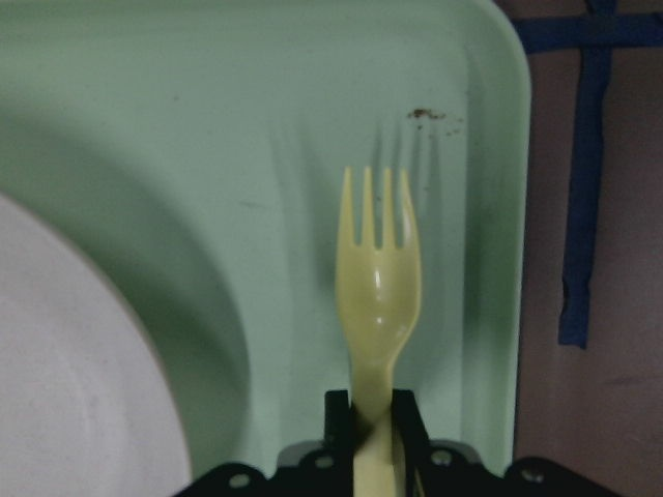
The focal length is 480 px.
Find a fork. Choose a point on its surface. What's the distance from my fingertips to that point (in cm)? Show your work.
Where the fingertips would meet: pixel (369, 423), depth ≈ 16.0 cm
Fork: pixel (378, 276), depth ≈ 14.7 cm
Ahead = object depth − fingertip depth = 14.7 − 16.0 = -1.3 cm
Right of the fingertips ≈ 0.2 cm
Down from the fingertips ≈ -5.0 cm
Straight-line distance = √(ahead² + right² + down²) = √((-1.3)² + 0.2² + (-5.0)²) = 5.2 cm
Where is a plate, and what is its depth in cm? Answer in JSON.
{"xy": [90, 429], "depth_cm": 16.6}
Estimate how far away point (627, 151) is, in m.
0.153
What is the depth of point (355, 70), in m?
0.144
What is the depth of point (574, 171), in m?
0.154
